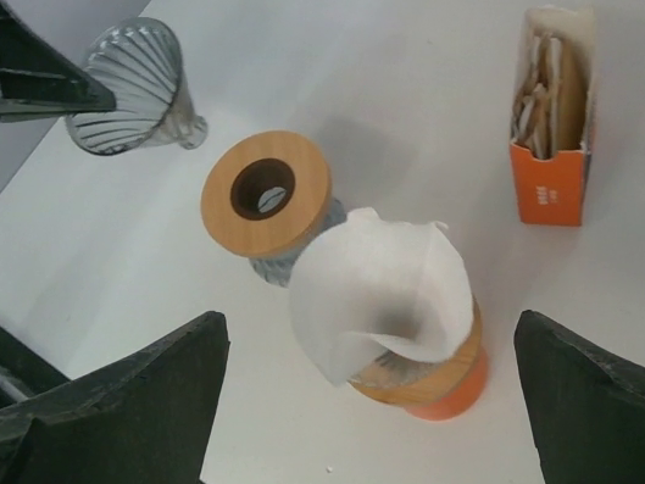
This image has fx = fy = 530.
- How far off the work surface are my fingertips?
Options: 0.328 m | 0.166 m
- 0.328 m
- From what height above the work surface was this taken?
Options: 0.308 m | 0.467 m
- 0.467 m
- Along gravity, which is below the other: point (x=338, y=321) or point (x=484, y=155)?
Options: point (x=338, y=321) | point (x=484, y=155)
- point (x=484, y=155)
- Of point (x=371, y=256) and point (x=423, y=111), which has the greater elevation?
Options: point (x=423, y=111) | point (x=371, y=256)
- point (x=371, y=256)
